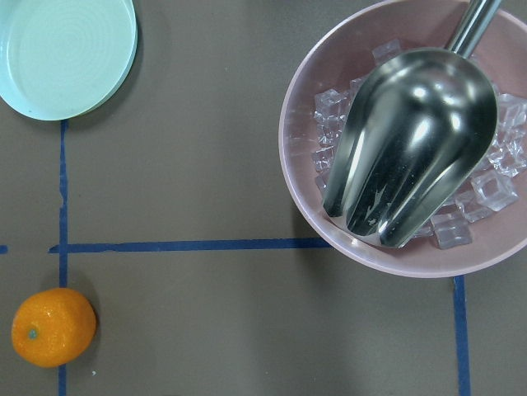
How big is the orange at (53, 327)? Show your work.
True size ≈ 7.2 cm
Opposite edges: (53, 289), (53, 366)
Size in the image = 366 - 289 = 77 px
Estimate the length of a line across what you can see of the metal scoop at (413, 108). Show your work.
True size ≈ 9.6 cm
Opposite edges: (369, 75), (480, 159)
Size in the image = sqrt((480 - 369)^2 + (159 - 75)^2) = 139 px
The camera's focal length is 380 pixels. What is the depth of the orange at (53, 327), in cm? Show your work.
Depth = focal length * true size / size in the image = 380 * 7.2 / 77 = 35.5 cm
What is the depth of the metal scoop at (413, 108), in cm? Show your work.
Depth = focal length * true size / size in the image = 380 * 9.6 / 139 = 26.2 cm
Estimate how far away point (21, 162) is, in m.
0.434
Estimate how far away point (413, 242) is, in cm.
30.4
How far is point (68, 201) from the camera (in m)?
0.420
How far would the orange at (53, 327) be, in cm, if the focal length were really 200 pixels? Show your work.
Depth = focal length * true size / size in the image = 200 * 7.2 / 77 = 18.7 cm
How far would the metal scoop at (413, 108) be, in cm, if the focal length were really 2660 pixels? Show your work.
Depth = focal length * true size / size in the image = 2660 * 9.6 / 139 = 183.7 cm
